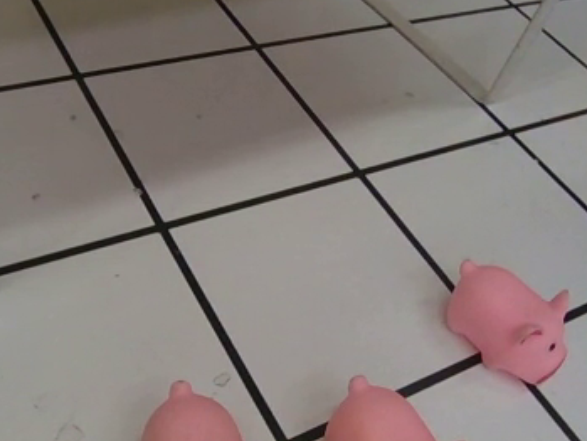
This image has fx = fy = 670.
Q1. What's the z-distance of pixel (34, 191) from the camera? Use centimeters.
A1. 26.0cm

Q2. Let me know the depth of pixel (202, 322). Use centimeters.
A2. 24.0cm

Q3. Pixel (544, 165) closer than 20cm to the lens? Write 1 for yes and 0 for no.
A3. 0

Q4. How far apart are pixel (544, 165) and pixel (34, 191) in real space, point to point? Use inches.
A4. 9.8in

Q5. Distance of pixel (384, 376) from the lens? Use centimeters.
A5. 24.4cm

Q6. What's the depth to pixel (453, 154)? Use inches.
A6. 13.4in

